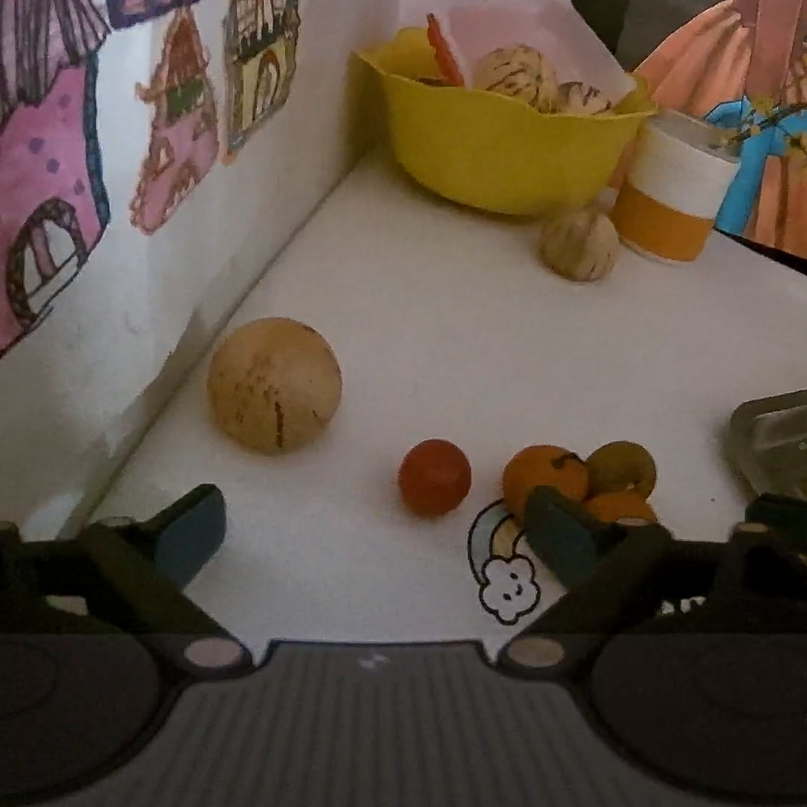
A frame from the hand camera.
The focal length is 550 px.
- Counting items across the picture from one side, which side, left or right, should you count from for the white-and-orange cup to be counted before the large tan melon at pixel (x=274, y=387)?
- right
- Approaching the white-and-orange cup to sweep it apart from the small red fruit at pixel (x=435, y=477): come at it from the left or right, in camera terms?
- left
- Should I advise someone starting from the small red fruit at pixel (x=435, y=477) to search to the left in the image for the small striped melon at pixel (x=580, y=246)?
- no
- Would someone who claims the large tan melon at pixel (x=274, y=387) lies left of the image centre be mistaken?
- no
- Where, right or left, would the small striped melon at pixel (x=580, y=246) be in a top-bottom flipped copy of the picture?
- right
